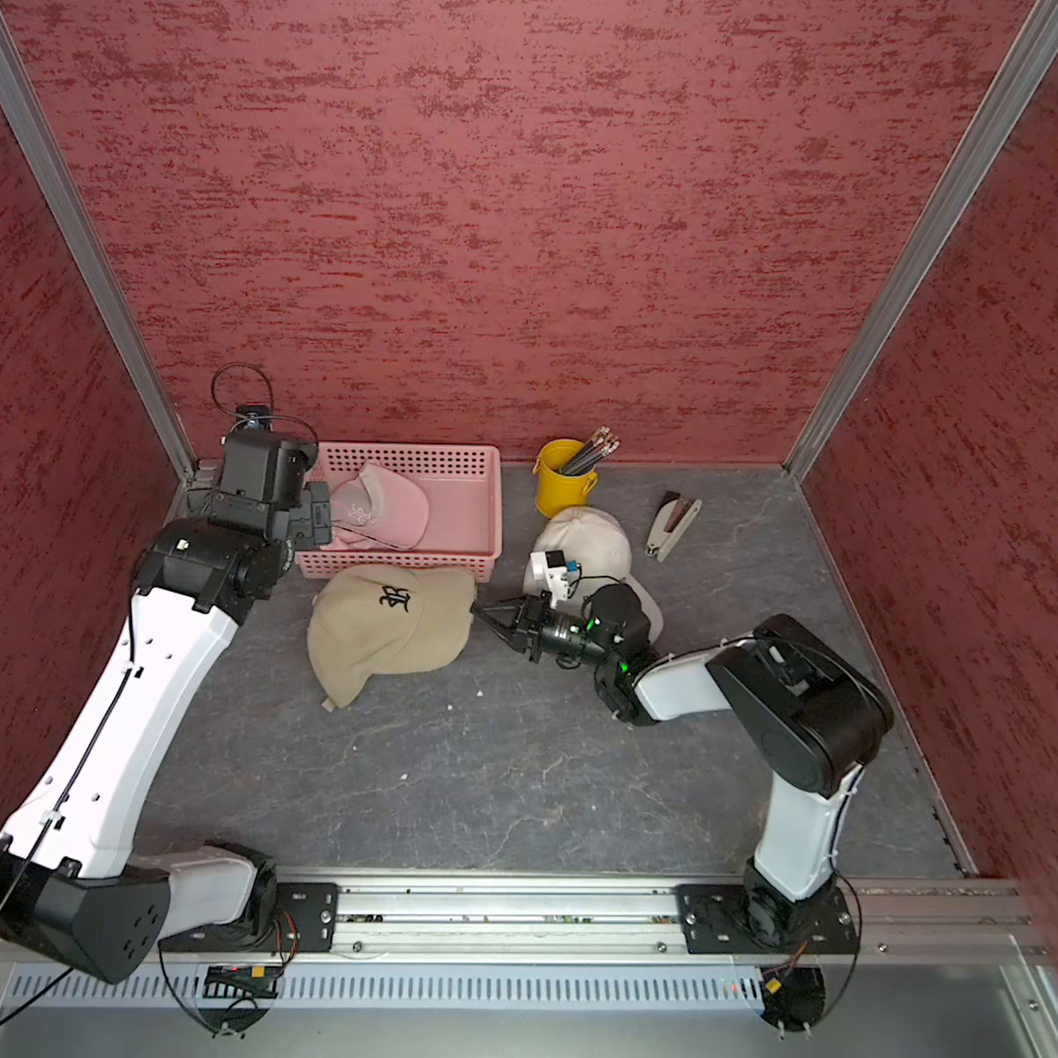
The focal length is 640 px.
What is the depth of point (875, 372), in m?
1.051
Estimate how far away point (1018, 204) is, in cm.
78.1
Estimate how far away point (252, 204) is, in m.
0.882
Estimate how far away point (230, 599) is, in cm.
47.1
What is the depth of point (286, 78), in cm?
76.5
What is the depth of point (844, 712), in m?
0.515
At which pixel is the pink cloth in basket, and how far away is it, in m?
(376, 510), 1.135 m
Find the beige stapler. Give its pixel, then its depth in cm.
(673, 517), 112.7 cm
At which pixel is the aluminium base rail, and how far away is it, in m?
(382, 920), 0.769 m
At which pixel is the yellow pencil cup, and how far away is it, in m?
(558, 491), 1.101 m
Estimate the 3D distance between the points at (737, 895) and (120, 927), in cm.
68.4
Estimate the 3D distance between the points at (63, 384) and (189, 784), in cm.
57.7
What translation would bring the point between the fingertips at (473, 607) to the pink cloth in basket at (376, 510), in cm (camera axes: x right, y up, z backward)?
-16.7, 13.7, -27.1
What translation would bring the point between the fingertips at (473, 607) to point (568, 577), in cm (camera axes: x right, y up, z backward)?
12.9, 4.0, -0.4
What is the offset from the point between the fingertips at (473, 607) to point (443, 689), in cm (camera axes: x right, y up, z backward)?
-4.3, -13.2, -7.7
